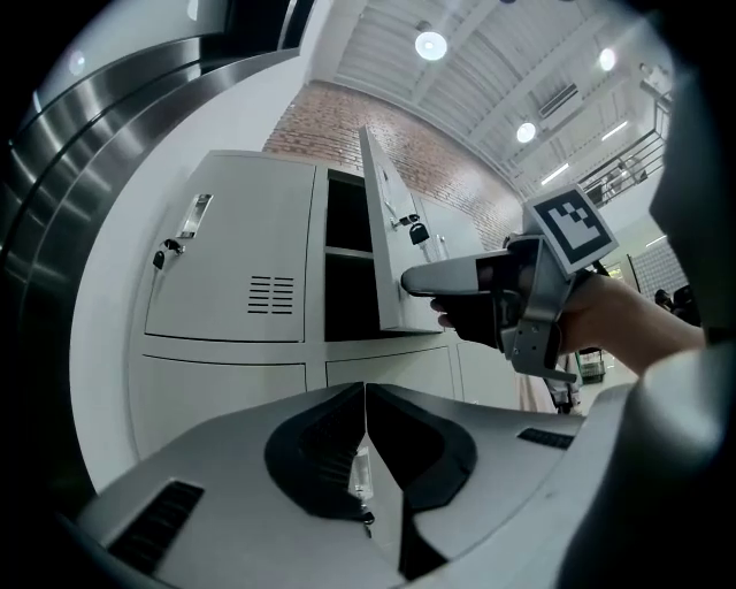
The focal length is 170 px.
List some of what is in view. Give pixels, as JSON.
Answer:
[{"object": "brick wall", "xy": [380, 121]}]

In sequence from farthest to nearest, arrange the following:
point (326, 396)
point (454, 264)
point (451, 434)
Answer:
1. point (454, 264)
2. point (326, 396)
3. point (451, 434)

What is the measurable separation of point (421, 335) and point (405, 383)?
0.312ft

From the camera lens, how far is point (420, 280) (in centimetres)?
15.6

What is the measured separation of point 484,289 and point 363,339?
7.70 inches

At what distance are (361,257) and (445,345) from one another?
25.2 centimetres

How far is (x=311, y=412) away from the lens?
6.3 cm

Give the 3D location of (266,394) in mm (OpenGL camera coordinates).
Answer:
(-135, -137, -191)

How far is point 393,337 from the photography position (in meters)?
0.297

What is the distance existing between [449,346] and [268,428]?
36.6 cm

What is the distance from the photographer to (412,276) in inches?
6.27

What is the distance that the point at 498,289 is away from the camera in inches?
5.17

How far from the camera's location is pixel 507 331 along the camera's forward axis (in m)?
0.131

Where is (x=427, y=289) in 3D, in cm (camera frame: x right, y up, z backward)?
(5.3, 0.1, -15.2)

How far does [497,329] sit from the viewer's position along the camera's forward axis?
0.140 m

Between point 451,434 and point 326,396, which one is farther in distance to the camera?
point 326,396

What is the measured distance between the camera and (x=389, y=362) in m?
0.276
